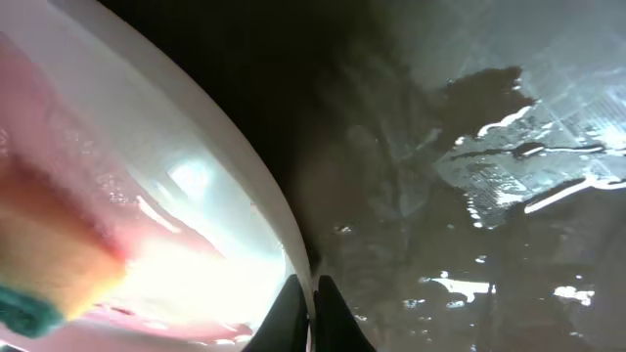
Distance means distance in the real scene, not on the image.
How far are point [350, 155] and point [345, 73] from each other?
Answer: 19 millimeters.
Need the farther of point [345, 73] and point [606, 317] from the camera.
A: point [345, 73] B: point [606, 317]
Answer: B
How much distance lies between point [606, 317] and point [95, 321], point to point?
A: 1207 millimeters B: 203 millimeters C: 666 millimeters D: 367 millimeters
Answer: B
